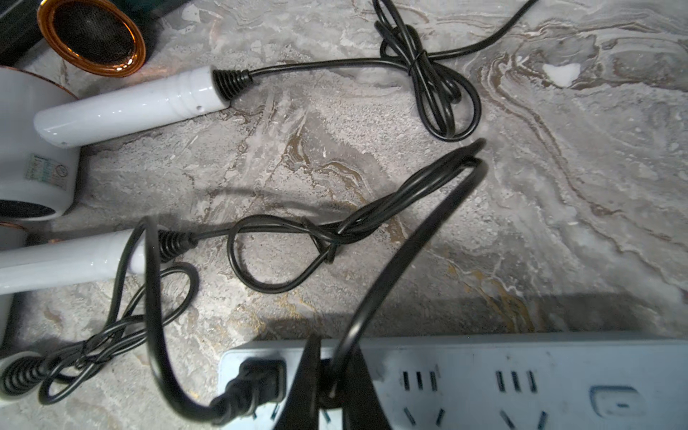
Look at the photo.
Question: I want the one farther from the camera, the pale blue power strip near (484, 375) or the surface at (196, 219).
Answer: surface at (196, 219)

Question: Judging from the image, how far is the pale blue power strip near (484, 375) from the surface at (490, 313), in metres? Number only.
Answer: 0.040

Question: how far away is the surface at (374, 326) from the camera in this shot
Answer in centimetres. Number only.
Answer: 15.4

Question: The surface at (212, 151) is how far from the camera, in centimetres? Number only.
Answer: 22.0

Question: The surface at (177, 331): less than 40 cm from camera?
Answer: Yep.

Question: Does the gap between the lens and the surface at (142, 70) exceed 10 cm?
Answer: Yep.

